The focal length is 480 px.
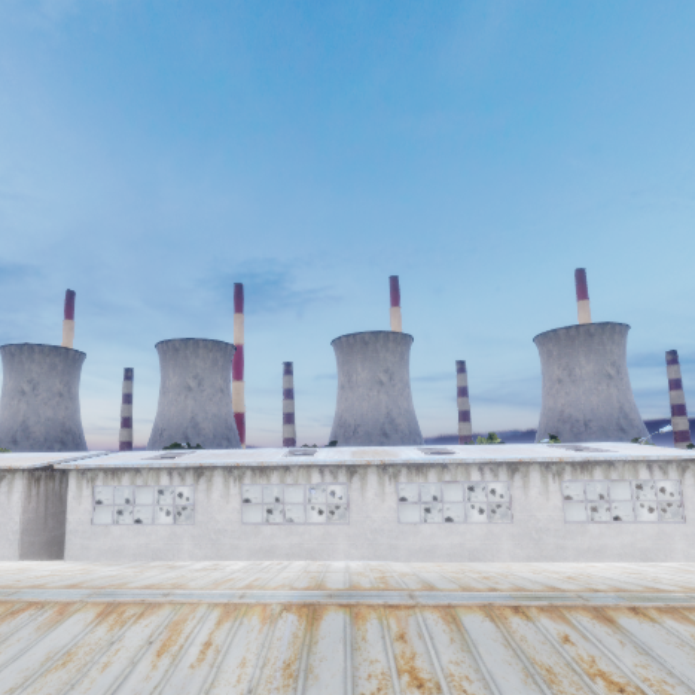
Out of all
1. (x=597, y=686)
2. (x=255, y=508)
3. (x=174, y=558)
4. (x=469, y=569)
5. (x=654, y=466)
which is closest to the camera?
(x=597, y=686)

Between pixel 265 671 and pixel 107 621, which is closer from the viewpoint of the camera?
pixel 265 671

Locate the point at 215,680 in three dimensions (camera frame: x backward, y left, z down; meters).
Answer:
(-5.32, 1.63, 4.13)

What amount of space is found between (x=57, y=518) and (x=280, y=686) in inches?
1091

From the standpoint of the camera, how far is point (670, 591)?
28.4ft

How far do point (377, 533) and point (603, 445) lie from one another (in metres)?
15.9

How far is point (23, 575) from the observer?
34.0 feet

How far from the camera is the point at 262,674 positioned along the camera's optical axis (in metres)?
5.48

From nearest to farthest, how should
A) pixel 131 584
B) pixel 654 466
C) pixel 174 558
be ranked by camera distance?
pixel 131 584
pixel 174 558
pixel 654 466

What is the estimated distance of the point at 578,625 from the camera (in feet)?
22.9

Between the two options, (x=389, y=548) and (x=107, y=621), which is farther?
(x=389, y=548)

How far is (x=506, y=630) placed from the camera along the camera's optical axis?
22.3ft

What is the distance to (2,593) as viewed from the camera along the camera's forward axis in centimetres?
793

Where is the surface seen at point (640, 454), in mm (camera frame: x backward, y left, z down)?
(-24542, -14338, 5565)

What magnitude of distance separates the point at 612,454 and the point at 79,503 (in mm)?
27581

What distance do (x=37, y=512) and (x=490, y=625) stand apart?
27.0m

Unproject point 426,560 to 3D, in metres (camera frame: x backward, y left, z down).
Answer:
(-22.99, -3.83, 10.70)

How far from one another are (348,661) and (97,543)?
22.4 metres

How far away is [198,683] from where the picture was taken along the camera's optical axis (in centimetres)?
525

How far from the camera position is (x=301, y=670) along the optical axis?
5602mm

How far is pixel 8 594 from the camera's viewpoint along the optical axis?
784cm

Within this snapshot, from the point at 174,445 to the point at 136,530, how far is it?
123ft

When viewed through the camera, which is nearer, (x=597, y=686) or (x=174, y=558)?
(x=597, y=686)
